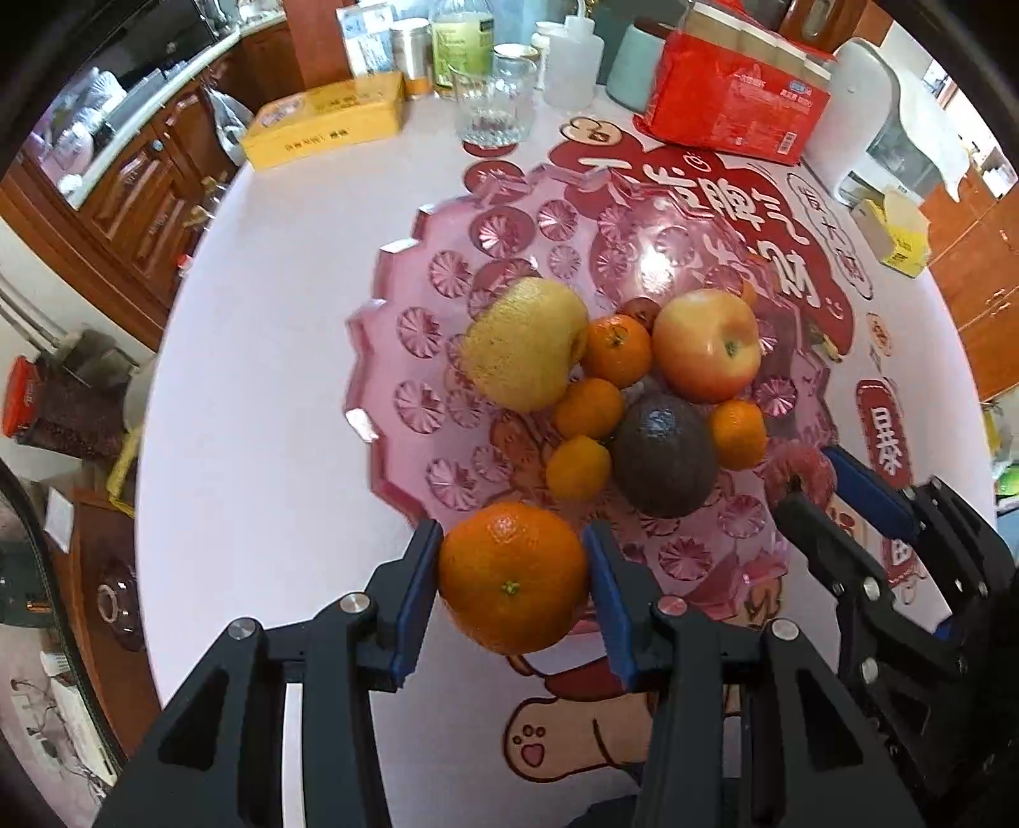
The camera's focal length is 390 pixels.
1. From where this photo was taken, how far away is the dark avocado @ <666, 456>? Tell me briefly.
Looks like 17.2 centimetres.
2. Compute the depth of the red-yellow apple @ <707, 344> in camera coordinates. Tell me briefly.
It's roughly 18.5 centimetres from the lens.
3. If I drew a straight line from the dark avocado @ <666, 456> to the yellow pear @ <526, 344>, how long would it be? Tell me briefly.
They're about 8.3 centimetres apart.
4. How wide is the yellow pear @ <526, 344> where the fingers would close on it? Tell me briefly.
Just about 5.5 centimetres.
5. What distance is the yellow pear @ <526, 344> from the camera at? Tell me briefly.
The yellow pear @ <526, 344> sits about 17.7 centimetres away.
